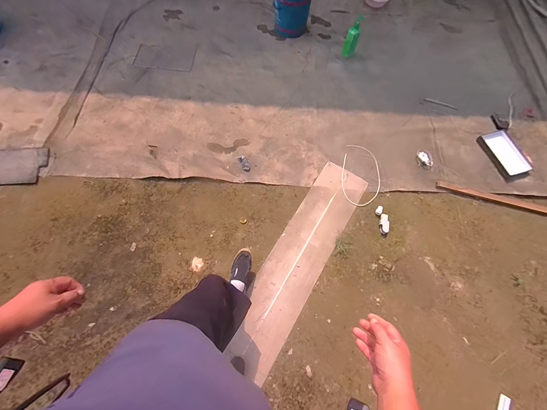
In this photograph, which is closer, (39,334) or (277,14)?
(39,334)

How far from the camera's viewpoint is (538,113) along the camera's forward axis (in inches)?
64.33

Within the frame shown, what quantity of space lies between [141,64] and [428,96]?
204.4 cm

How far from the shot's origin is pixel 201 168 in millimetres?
1438

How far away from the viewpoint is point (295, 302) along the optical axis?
119.8 centimetres

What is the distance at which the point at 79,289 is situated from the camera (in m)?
0.47

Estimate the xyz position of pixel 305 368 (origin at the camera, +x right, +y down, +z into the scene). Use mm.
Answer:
(153, 768, 1099)

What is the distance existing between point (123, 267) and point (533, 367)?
6.766 feet

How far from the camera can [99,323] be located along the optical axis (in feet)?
3.73

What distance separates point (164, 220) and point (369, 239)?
1.17m

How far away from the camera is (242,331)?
3.716ft

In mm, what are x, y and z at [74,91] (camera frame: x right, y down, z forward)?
(-1303, -742, 1535)

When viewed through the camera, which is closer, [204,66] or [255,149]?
[255,149]

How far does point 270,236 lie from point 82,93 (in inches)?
61.10

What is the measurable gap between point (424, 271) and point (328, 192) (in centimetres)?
67.3

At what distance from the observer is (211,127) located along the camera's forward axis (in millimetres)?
1500

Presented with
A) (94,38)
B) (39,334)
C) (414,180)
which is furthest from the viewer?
(94,38)

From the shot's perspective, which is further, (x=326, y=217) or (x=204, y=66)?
(x=204, y=66)

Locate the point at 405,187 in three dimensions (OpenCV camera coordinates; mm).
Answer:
(806, -108, 1427)

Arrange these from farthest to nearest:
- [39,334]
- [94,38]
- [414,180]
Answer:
[94,38] → [414,180] → [39,334]

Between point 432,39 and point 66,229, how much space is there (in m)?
2.81

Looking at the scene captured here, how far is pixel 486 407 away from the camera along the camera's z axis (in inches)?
40.95

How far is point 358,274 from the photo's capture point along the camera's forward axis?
49.57 inches
